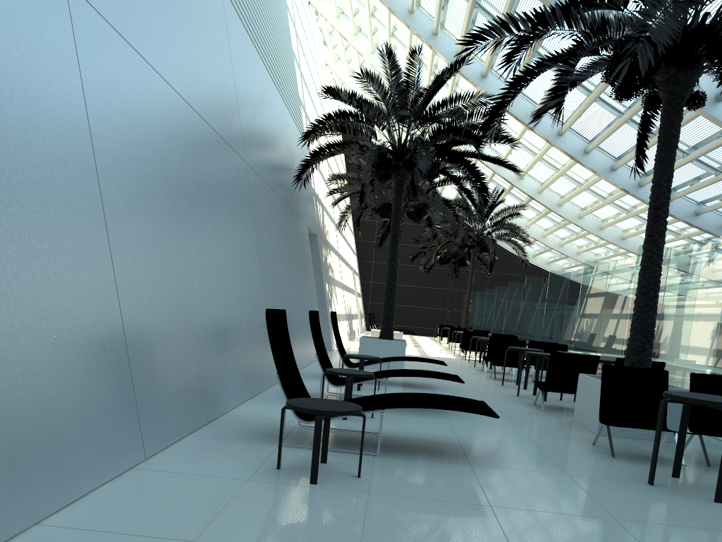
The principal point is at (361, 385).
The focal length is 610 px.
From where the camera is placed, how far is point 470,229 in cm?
2458

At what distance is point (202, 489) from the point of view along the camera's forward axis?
3889 millimetres

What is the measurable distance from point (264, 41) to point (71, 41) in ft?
29.9

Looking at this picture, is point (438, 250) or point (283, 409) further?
point (438, 250)

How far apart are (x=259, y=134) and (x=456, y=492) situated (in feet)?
26.7

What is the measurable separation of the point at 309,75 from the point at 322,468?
19.5 m

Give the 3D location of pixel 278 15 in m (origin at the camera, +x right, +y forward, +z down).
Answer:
(-1.97, 14.71, -8.85)

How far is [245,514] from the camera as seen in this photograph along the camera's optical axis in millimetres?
3501

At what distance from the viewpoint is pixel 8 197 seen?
10.4ft

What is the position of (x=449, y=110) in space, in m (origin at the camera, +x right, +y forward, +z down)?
(1.87, 12.97, -5.80)

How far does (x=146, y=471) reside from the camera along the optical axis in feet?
13.7

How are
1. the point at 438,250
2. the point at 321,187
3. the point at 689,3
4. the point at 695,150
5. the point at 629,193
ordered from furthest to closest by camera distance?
the point at 438,250, the point at 321,187, the point at 629,193, the point at 695,150, the point at 689,3

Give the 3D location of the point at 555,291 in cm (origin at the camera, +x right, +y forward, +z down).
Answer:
(489, 1546, -237)

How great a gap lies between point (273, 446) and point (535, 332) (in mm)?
14603

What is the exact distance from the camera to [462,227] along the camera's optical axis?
2682 cm

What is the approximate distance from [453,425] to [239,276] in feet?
10.7

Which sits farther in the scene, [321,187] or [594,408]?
[321,187]

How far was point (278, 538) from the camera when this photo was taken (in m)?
3.19

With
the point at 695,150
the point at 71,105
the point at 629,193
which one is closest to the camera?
the point at 71,105

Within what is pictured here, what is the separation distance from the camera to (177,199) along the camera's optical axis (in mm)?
5795

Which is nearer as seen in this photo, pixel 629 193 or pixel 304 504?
pixel 304 504

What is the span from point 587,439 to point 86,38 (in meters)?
6.06

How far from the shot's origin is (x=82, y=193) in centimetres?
397
